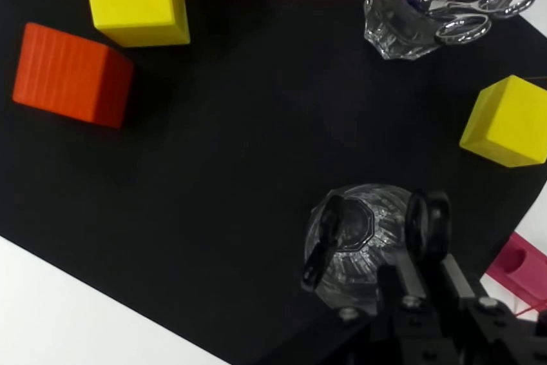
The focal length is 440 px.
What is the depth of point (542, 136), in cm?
32.0
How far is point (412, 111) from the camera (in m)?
0.36
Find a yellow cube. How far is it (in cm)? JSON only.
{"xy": [517, 115], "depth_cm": 31.6}
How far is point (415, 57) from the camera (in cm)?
34.6
